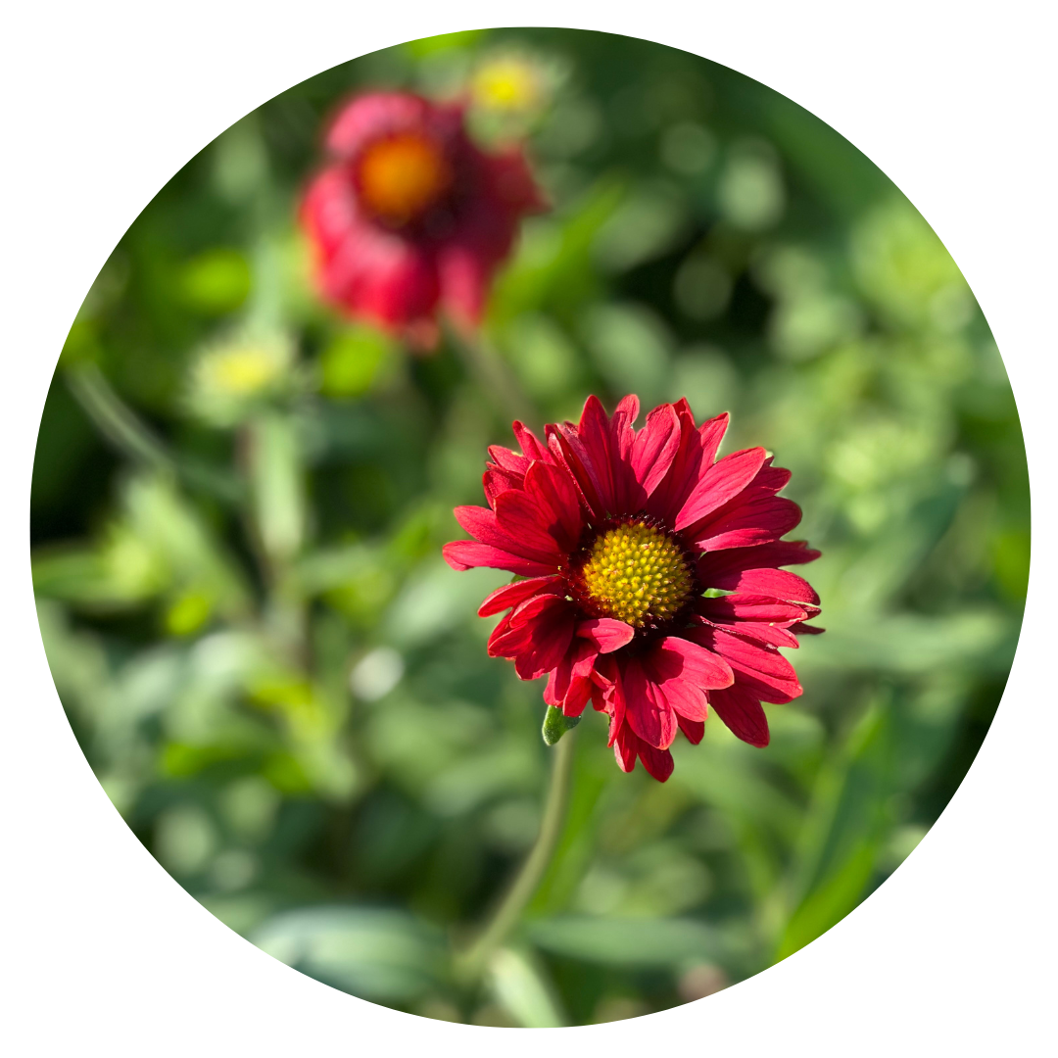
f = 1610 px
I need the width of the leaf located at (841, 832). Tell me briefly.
Close to 0.016 meters.
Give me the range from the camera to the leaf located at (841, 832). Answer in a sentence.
The depth is 0.330 meters.
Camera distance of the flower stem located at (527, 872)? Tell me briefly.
Roughly 0.309 meters from the viewpoint.
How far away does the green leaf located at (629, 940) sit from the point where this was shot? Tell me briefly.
Close to 0.323 meters.
